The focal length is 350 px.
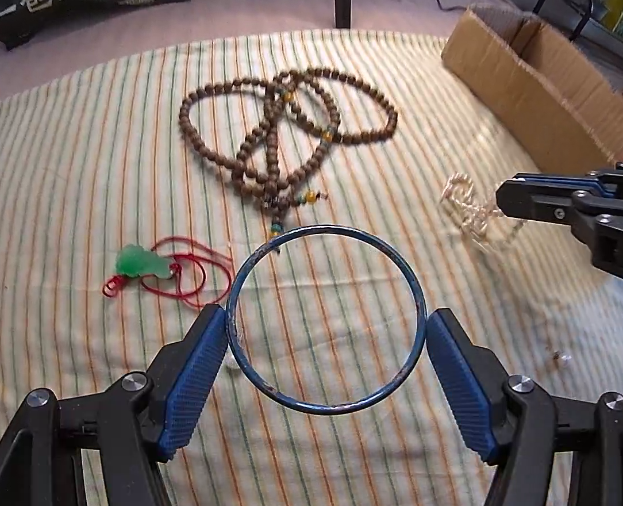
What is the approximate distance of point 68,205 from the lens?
0.531 feet

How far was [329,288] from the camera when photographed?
170mm

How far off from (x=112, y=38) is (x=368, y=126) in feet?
0.783

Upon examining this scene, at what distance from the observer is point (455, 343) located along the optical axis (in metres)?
0.095

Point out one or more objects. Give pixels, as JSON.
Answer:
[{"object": "blue bangle", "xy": [326, 318]}, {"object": "red cord", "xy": [176, 269]}]

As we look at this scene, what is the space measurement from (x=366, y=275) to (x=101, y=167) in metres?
0.162

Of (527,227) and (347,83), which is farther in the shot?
(347,83)

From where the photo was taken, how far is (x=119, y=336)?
0.466 feet

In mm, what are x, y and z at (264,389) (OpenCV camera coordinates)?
(-16, 45, 109)

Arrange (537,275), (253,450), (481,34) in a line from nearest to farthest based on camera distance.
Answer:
(253,450), (537,275), (481,34)

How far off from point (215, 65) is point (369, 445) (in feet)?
0.848

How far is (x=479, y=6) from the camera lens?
9.27 inches

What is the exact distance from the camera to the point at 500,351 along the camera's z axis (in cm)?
17.0

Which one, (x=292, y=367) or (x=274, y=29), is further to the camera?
(x=274, y=29)

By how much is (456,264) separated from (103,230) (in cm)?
19.2

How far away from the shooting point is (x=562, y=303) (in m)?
0.188

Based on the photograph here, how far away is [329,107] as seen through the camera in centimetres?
21.6

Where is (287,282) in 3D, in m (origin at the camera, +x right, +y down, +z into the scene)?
(-0.012, 0.014, 0.168)
